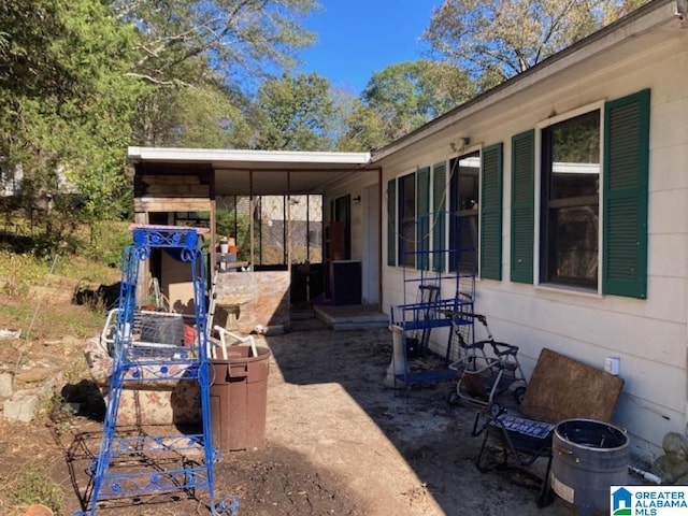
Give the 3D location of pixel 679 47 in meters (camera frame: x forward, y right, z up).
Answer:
(2.97, 2.00, 1.25)

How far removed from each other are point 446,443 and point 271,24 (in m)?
15.7

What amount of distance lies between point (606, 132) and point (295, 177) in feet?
24.0

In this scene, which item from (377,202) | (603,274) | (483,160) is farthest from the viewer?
(377,202)

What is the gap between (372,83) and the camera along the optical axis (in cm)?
2980

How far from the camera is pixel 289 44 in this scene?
645 inches

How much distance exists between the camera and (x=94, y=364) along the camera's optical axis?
3768mm

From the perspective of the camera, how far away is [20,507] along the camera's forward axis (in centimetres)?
262

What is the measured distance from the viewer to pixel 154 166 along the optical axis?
24.4ft

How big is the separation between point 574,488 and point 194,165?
6730 millimetres

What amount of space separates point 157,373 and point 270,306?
4.34m

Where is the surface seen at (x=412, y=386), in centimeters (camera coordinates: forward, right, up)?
(512, 70, -132)

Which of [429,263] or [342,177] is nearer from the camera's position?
[429,263]

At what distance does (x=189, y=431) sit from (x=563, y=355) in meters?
3.02

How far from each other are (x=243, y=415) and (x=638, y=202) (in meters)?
3.02

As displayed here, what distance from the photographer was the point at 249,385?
137 inches

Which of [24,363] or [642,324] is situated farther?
[24,363]

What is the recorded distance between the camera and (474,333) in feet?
17.9

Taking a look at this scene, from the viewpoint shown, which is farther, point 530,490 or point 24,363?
point 24,363

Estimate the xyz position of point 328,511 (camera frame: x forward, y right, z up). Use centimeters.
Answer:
(276, -9, -140)

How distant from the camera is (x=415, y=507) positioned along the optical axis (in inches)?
110

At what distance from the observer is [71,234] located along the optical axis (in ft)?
35.4

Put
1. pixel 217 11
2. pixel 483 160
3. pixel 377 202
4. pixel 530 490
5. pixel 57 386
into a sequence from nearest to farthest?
pixel 530 490 → pixel 57 386 → pixel 483 160 → pixel 377 202 → pixel 217 11
